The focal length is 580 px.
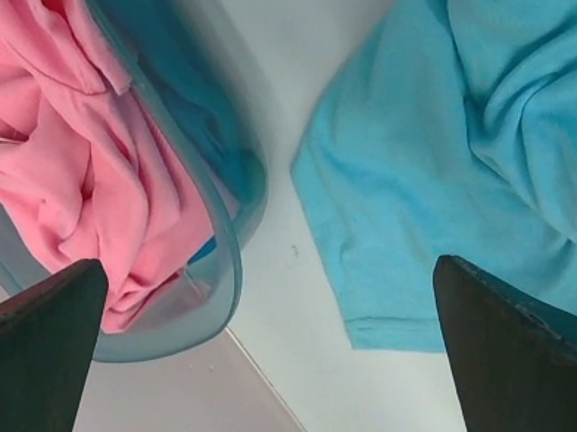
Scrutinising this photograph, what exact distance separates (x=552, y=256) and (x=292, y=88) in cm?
13.9

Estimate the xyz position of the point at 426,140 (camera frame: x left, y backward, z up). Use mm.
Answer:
(-57, -241, 32)

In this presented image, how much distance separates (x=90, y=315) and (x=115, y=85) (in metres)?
0.106

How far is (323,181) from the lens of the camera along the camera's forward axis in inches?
11.32

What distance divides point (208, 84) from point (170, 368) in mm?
272

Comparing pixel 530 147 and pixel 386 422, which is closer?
pixel 530 147

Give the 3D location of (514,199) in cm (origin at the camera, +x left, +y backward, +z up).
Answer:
(-9.3, -24.0, 0.7)

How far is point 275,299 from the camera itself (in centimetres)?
36.9

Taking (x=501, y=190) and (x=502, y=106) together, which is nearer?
(x=502, y=106)

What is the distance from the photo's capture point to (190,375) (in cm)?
46.8

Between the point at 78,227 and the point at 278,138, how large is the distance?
0.112 meters

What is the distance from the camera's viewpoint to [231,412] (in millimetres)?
473

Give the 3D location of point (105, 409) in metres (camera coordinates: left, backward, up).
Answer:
(0.135, -0.421, -0.142)

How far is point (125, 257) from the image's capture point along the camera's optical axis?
30.1 centimetres

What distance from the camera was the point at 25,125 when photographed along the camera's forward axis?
25.5cm

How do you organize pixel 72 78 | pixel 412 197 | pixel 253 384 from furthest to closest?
pixel 253 384, pixel 412 197, pixel 72 78

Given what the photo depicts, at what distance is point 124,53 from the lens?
0.698ft

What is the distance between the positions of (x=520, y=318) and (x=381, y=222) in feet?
0.609

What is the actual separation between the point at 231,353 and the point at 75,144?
0.736 feet

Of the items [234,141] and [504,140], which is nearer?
[504,140]

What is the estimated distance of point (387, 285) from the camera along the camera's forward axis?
309 mm

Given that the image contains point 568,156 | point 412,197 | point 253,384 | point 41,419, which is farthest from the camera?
point 253,384

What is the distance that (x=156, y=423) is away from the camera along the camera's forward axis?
1.450 feet
